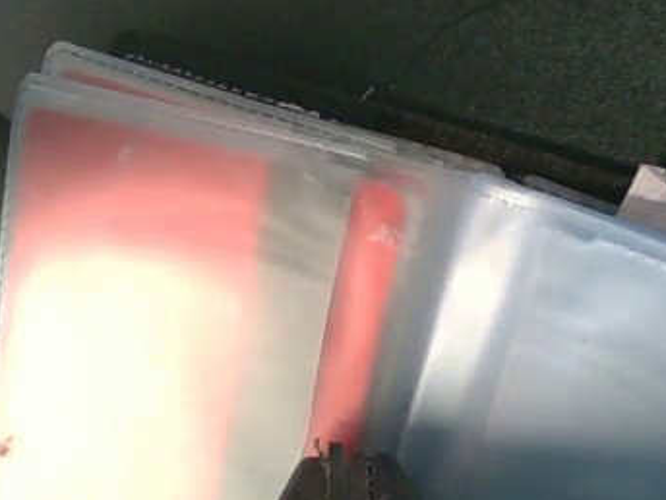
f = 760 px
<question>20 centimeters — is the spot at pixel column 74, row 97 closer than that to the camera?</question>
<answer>yes</answer>
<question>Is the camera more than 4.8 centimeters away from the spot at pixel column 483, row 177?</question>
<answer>yes</answer>
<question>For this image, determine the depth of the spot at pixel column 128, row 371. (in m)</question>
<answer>0.112 meters</answer>
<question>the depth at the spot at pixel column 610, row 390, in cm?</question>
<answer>7.6 centimeters</answer>
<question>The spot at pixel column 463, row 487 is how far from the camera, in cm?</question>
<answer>8.7 centimeters</answer>
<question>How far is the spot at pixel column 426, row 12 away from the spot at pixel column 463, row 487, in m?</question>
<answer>0.058 meters</answer>
